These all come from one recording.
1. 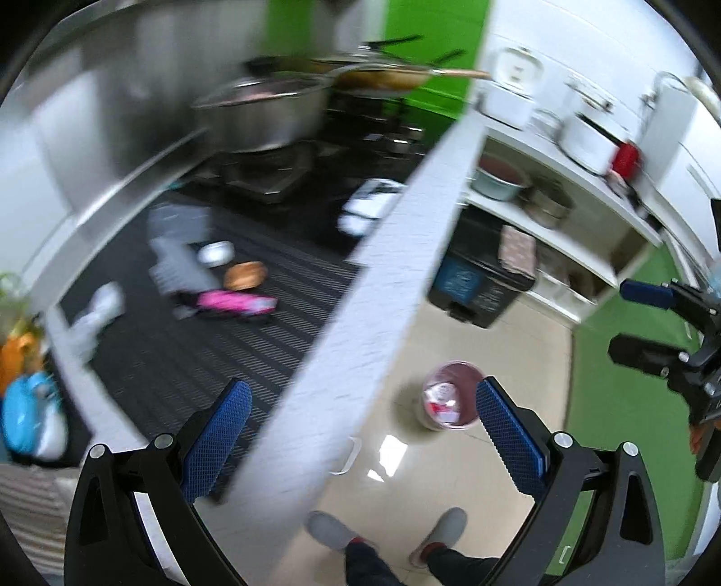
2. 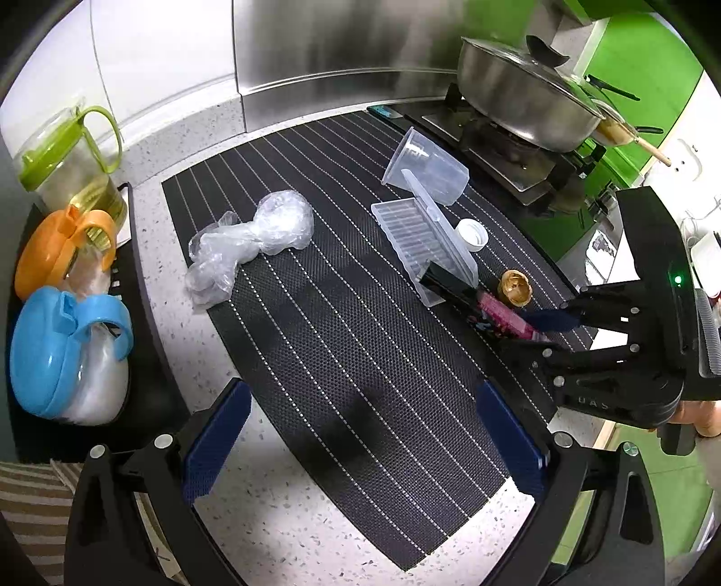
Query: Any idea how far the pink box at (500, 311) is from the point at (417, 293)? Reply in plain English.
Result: The actual distance between the pink box at (500, 311) and the point at (417, 293) is close to 2.6 inches.
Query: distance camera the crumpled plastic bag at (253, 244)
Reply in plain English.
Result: The distance from the camera to the crumpled plastic bag at (253, 244) is 7.2 inches.
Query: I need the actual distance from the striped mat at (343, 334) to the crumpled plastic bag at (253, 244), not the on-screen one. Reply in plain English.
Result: The distance of the striped mat at (343, 334) from the crumpled plastic bag at (253, 244) is about 3.6 inches.
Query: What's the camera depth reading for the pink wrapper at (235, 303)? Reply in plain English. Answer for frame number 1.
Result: The camera is separated from the pink wrapper at (235, 303) by 10.0 inches.
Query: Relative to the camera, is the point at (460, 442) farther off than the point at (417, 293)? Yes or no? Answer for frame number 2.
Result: no
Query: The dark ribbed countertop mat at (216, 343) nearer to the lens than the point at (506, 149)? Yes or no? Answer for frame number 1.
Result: yes
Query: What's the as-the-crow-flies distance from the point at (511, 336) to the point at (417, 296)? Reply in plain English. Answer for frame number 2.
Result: The distance from the point at (511, 336) to the point at (417, 296) is 3.2 inches.
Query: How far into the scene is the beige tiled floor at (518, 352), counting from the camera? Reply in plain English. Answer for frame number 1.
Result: The beige tiled floor at (518, 352) lies at roughly 45.7 inches from the camera.
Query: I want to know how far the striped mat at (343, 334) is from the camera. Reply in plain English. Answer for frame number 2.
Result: The camera sees the striped mat at (343, 334) at a depth of 7.6 inches.
